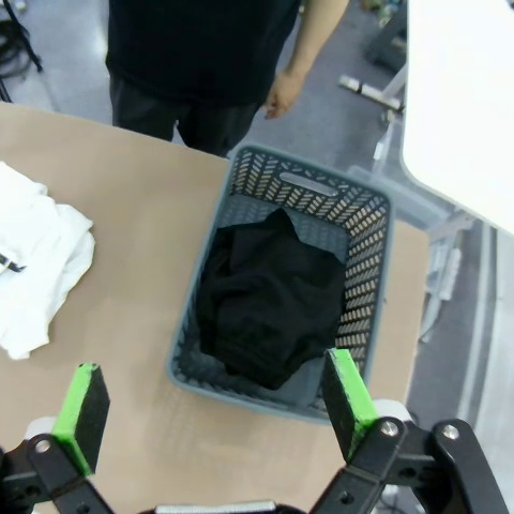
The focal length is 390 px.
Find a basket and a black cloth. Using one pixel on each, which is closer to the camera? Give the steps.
Basket: pixel (341, 214), depth ≈ 55.7 cm
Black cloth: pixel (271, 289), depth ≈ 40.5 cm
Compare the depths: 40.5 < 55.7
Answer: black cloth
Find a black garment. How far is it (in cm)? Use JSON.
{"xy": [212, 129], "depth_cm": 87.9}
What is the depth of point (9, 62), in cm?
156.4
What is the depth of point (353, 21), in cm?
195.6
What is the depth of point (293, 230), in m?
0.564
